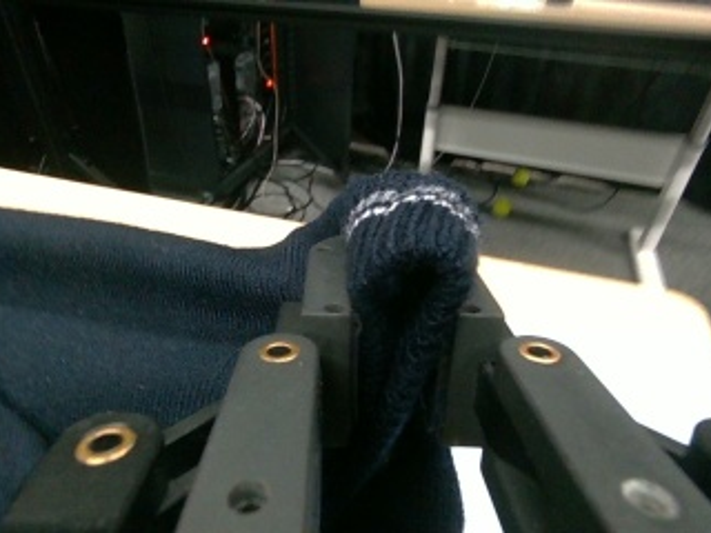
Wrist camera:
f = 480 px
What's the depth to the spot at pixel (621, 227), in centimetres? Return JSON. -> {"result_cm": 168.9}
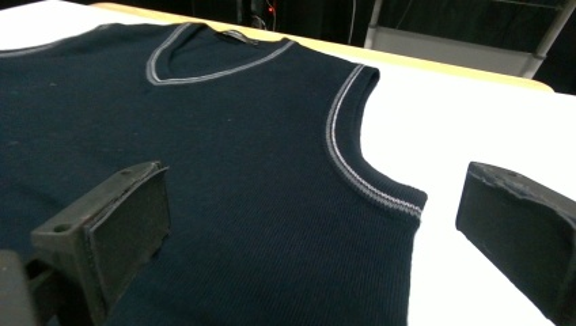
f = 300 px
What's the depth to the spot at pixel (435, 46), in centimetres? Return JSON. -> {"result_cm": 144.1}
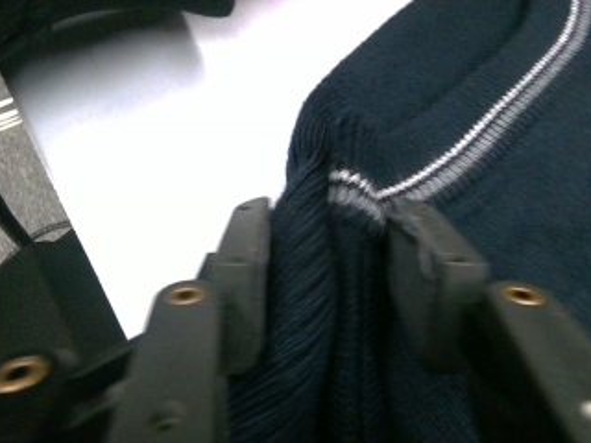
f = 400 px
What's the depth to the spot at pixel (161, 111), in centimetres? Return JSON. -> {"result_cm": 14.2}
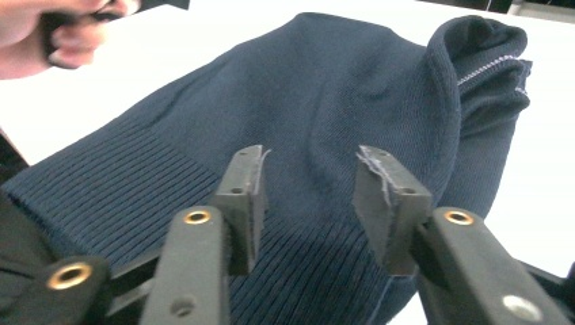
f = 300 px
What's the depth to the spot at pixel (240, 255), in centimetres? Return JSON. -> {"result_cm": 7.8}
